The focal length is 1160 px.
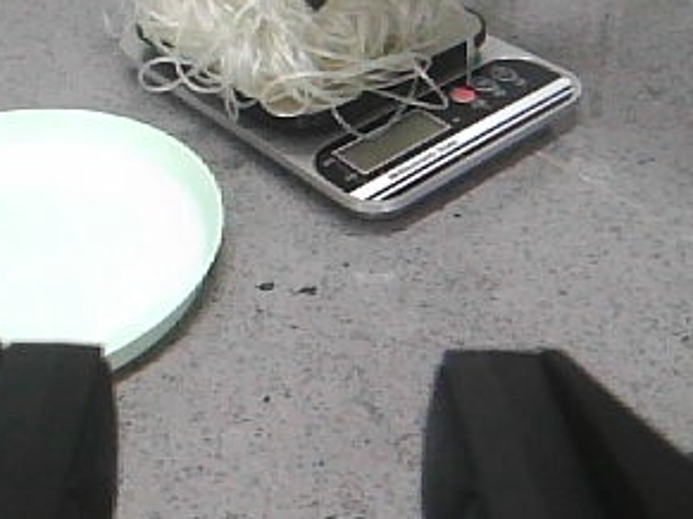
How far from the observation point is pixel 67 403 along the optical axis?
0.102 meters

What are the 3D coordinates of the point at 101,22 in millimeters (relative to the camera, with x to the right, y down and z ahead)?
(-142, -136, 658)

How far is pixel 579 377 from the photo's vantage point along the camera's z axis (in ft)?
0.351

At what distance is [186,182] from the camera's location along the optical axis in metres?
0.506

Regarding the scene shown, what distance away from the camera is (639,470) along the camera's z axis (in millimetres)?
92

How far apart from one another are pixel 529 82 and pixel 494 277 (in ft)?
0.401

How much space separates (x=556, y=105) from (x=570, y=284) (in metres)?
0.105

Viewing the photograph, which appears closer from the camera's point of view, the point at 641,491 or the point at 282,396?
the point at 641,491

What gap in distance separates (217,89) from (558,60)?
0.626 feet

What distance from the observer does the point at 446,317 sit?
0.462 meters

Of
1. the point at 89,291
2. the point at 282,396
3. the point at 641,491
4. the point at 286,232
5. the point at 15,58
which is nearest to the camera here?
the point at 641,491

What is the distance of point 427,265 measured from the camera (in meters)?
0.486

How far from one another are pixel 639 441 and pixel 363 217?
40.2cm

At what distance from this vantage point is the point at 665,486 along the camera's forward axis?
3.53 inches

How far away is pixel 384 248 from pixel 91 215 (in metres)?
0.129

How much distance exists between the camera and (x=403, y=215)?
513mm

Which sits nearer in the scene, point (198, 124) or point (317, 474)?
point (317, 474)

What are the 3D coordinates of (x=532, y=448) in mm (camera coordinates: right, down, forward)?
(15, 16, 101)

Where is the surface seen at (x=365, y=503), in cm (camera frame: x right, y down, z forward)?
(0.6, 8.0, 39.5)

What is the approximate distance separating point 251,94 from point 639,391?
0.673 ft

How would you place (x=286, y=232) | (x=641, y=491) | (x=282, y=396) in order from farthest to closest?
(x=286, y=232), (x=282, y=396), (x=641, y=491)

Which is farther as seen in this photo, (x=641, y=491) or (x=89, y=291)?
(x=89, y=291)

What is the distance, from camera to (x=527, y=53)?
1.904 ft
